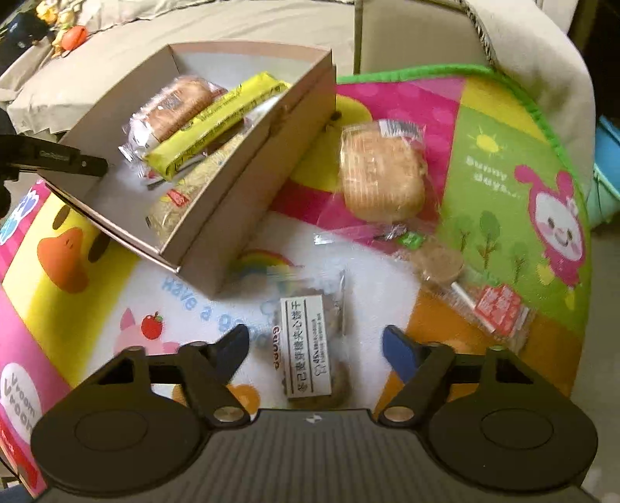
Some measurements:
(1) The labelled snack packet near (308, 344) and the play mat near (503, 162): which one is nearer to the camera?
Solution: Closer: the labelled snack packet
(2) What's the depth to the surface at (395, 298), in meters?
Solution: Depth: 0.174 m.
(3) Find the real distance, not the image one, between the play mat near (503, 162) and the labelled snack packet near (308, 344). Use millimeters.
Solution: Straight line: 241 mm.
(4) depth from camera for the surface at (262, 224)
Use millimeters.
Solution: The depth is 201 mm.
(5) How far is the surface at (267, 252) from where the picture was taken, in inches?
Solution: It's roughly 7.6 in from the lens.
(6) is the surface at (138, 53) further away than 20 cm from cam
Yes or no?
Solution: yes
